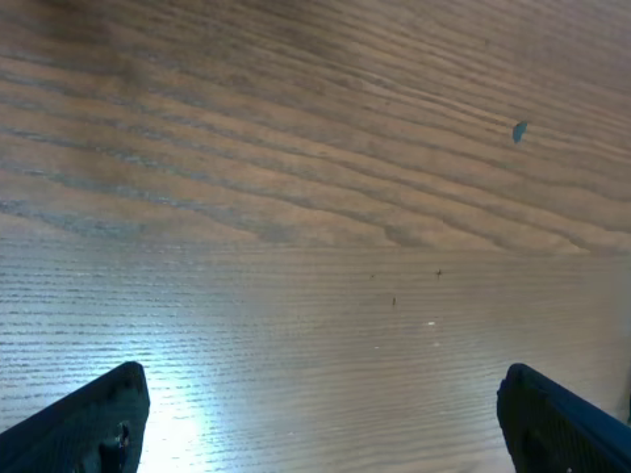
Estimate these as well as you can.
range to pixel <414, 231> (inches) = 10.5
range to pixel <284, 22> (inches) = 8.2
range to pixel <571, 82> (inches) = 11.9
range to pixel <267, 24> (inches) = 8.1
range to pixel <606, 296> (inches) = 14.8
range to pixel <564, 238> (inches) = 13.2
